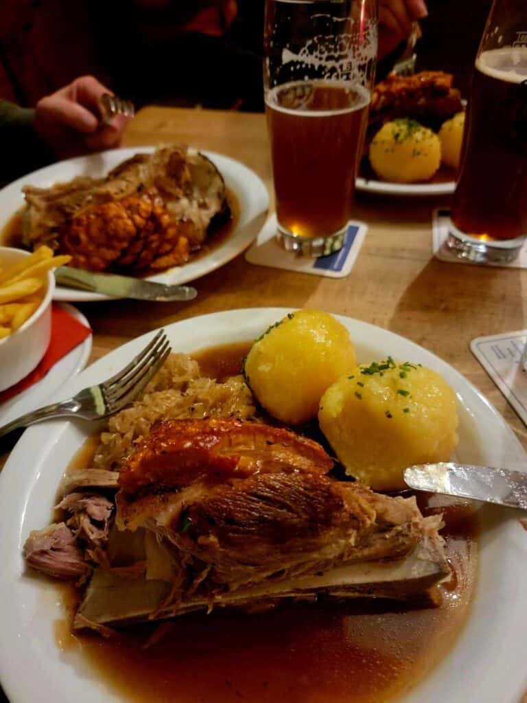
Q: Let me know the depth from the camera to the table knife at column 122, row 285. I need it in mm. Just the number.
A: 563
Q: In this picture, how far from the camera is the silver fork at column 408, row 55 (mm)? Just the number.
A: 876
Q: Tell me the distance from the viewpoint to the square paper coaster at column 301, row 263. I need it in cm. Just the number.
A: 62.2
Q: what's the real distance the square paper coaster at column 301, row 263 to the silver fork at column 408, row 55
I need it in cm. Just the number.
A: 40.0
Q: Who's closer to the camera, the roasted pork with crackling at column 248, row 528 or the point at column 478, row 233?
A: roasted pork with crackling at column 248, row 528
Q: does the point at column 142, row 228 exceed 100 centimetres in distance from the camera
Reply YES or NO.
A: NO.
